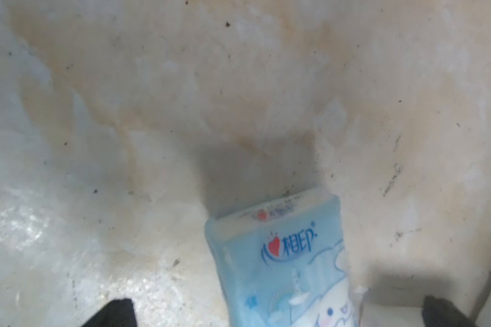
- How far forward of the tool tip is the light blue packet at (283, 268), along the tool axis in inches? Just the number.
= 0.7
